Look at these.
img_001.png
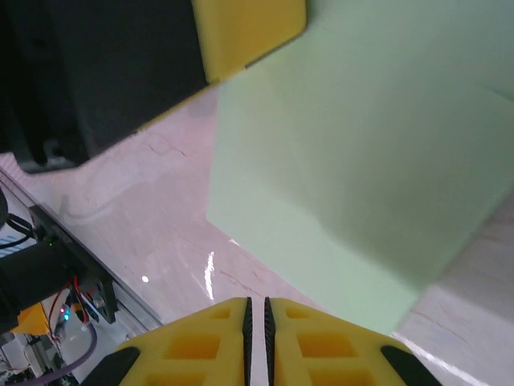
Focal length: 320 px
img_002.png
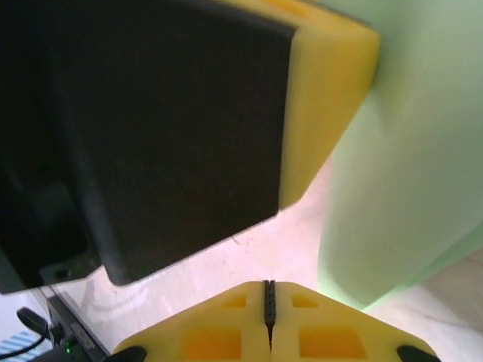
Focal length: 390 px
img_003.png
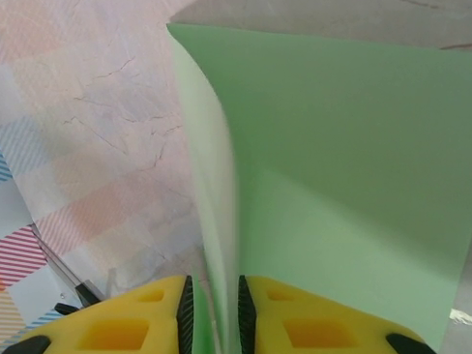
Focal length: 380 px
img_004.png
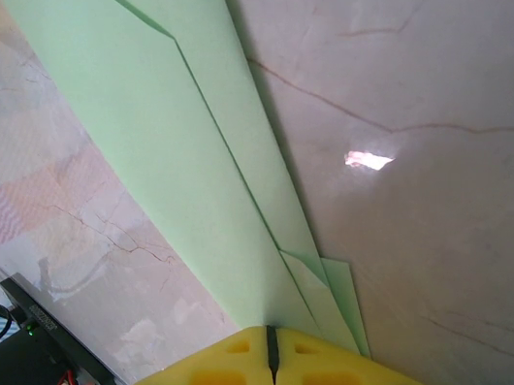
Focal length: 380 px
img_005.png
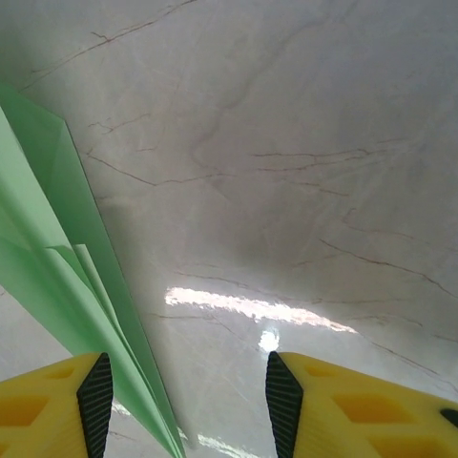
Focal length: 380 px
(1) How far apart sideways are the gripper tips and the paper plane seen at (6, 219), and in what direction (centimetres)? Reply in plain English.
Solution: It's 7.5 centimeters to the left.
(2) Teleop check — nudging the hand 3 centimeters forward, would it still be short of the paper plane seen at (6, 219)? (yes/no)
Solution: Yes.
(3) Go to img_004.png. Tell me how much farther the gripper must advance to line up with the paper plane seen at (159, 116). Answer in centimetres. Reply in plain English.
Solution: 1.0 centimeters.
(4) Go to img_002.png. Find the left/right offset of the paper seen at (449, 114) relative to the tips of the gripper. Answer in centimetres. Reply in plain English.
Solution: Around 3.7 centimeters to the right.
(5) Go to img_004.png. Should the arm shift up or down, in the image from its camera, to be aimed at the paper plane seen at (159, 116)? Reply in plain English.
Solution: Up from the camera's view.
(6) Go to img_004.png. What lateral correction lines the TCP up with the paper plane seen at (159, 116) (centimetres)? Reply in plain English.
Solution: 2.4 centimeters to the left.
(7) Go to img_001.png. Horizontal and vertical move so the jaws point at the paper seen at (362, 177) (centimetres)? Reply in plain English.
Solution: Adjust 3.3 centimeters to the right and 3.3 centimeters up.
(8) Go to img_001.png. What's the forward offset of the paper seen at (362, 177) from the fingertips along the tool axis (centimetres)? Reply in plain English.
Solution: 2.4 centimeters or so.
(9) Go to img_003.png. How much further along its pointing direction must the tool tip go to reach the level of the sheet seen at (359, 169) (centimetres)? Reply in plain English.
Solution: 1.5 centimeters along the approach axis.
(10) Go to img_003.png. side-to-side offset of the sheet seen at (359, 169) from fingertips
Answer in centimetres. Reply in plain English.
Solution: About 3.6 centimeters to the right.
